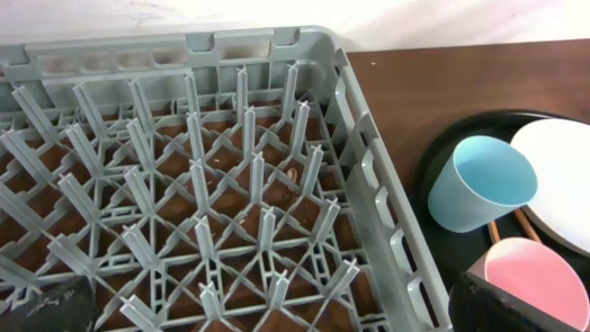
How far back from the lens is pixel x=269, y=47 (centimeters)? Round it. About 42 cm.
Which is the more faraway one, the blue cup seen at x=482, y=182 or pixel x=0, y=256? The blue cup seen at x=482, y=182.
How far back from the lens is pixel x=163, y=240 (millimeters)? About 348 mm.
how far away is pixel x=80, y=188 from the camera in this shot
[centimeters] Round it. About 31 cm.
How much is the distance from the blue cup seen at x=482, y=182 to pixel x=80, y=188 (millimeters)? About 384 mm.
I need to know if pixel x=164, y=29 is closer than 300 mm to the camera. No.
